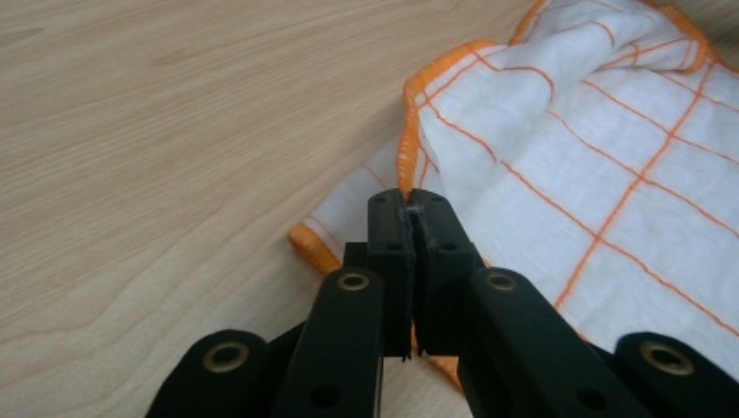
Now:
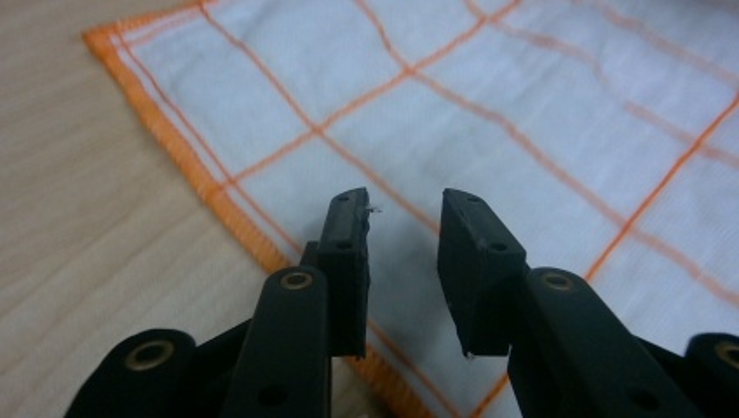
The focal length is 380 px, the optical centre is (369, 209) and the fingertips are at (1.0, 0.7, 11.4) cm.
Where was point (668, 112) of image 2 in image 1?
[620, 152]
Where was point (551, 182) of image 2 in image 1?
[542, 206]
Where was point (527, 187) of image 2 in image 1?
[526, 210]
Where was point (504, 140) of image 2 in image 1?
[505, 175]
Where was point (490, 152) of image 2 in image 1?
[495, 184]
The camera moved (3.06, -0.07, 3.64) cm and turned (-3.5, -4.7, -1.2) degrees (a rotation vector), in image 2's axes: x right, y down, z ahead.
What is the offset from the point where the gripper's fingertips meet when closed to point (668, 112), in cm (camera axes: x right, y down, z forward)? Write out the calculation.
Match in image 1: (620, 152)
Lens distortion: small
Without the rotation = (620, 152) rotated by (3.5, 4.7, 1.2) degrees = (672, 130)
Parallax in y = 130 - 112 = 18 px
Pixels from centre = 130 - 209 = -79 px
Depth = (focal length · move down - pixels from centre · move ahead) / parallax = (380 · (-0.07) - (-79) · 3.64) / 18 = (-26.6 - (-287.56)) / 18 = 260.96 / 18 = 14.5 cm
Right of the camera = (x - centre x) · depth / focal length = (668 - 369) · 14.5 / 380 = 11.4 cm
Down from the camera = (y - centre y) · depth / focal length = (112 - 209) · 14.5 / 380 = -3.7 cm
From the fingertips = (right, down, depth) - fingertips = (11.4, -3.7, 14.5) - (1.0, 0.7, 11.4) = (10.4, -4.4, 3.1) cm
If I closed now, would that point be between the fingertips? no
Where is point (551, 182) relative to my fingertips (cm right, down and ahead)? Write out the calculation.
Match in image 1: (542, 206)
Lens distortion: small
Without the rotation = (542, 206) rotated by (3.5, 4.7, 1.2) degrees = (582, 186)
Parallax in x = 582 - 551 = 31 px
Pixels from centre = 582 - 369 = 213 px
Depth = (focal length · move right - pixels from centre · move ahead) / parallax = (380 · 3.06 - 213 · 3.64) / 31 = (1162.8 - 775.32) / 31 = 387.48 / 31 = 12.5 cm
Right of the camera = (x - centre x) · depth / focal length = (551 - 369) · 12.5 / 380 = 6.0 cm
Down from the camera = (y - centre y) · depth / focal length = (182 - 209) · 12.5 / 380 = -0.9 cm
From the fingertips = (right, down, depth) - fingertips = (6.0, -0.9, 12.5) - (1.0, 0.7, 11.4) = (5.0, -1.6, 1.1) cm
If I closed now, would that point be between the fingertips? no
